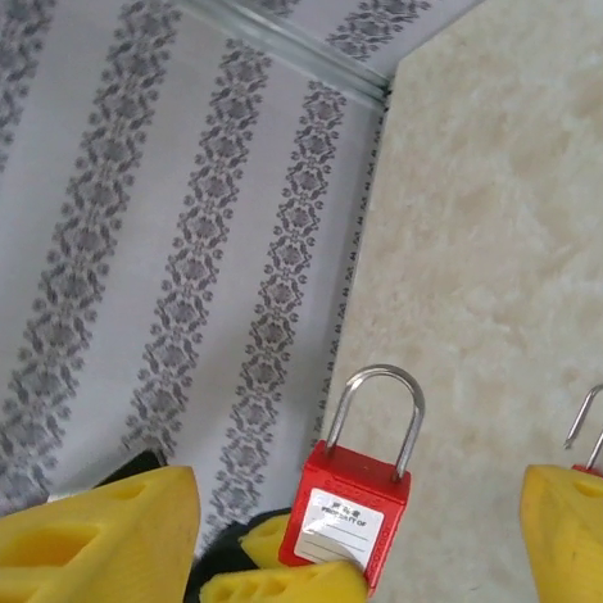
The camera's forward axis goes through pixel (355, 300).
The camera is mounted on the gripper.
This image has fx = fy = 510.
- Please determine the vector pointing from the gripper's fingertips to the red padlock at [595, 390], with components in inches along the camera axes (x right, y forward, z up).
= (6.8, 10.7, -1.2)
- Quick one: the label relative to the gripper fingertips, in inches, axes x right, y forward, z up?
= (-0.3, 3.4, -1.8)
